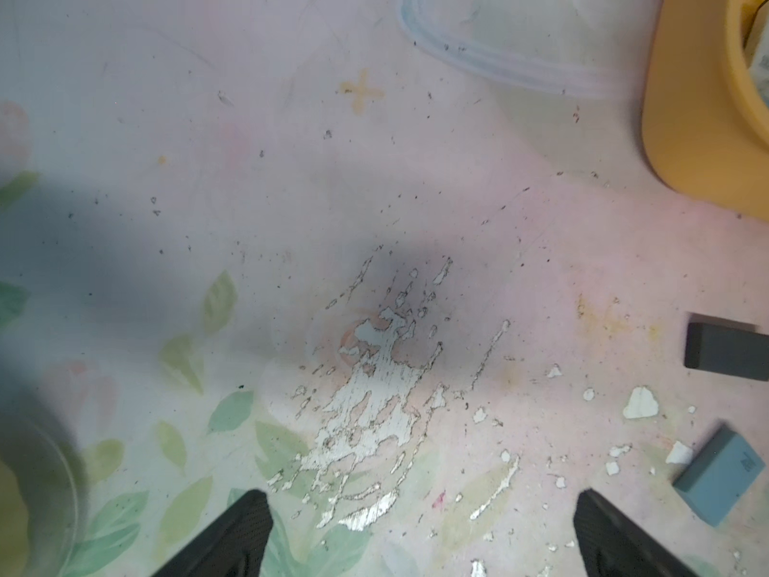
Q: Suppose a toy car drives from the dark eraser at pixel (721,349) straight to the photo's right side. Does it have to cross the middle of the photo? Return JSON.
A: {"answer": "no"}
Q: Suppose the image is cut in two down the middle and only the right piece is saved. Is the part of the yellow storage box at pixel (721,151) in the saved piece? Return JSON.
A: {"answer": "yes"}
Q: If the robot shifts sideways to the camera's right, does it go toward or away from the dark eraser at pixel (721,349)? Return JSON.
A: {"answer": "toward"}
